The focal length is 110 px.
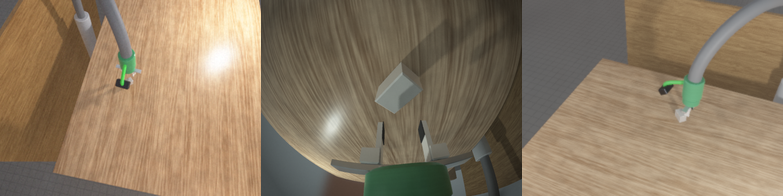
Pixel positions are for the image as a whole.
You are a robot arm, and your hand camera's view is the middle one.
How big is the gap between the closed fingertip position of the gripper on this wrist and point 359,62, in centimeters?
8.4

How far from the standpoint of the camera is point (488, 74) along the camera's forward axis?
4.16 inches

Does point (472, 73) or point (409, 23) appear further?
point (472, 73)

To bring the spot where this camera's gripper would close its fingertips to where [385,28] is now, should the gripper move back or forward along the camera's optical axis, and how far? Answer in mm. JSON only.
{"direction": "back", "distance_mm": 18}

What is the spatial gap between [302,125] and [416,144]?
0.299 metres

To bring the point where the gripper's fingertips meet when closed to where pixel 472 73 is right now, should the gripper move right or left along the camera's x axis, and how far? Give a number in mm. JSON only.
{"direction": "right", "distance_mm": 97}

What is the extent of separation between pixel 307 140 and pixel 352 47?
36.6 centimetres

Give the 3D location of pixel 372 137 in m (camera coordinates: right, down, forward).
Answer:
(-0.038, 0.080, 0.201)

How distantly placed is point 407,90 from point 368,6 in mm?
94

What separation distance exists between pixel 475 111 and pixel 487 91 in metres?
0.044

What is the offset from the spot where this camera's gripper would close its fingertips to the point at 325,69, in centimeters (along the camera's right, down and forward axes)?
(-9.8, -6.7, 0.9)

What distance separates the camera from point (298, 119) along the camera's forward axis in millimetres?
195

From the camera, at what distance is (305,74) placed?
12.1cm

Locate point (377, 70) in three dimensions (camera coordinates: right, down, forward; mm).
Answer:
(-16, -31, 118)

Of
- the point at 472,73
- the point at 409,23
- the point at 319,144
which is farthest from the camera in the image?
the point at 319,144

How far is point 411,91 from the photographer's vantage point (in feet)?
0.313

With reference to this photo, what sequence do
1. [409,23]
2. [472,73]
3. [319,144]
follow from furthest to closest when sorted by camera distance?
[319,144] > [472,73] > [409,23]

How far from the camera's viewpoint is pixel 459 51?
0.096 meters

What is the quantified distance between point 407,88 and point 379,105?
67mm

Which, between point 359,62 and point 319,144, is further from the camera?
point 319,144

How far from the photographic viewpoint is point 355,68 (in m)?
0.117

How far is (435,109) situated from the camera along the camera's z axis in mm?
149

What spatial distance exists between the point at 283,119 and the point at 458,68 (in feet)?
1.543

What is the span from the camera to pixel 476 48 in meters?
0.089

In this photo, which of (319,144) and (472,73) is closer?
(472,73)

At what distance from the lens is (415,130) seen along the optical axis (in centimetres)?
18.0

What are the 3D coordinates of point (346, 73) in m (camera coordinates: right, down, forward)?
(-0.056, -0.031, 0.120)
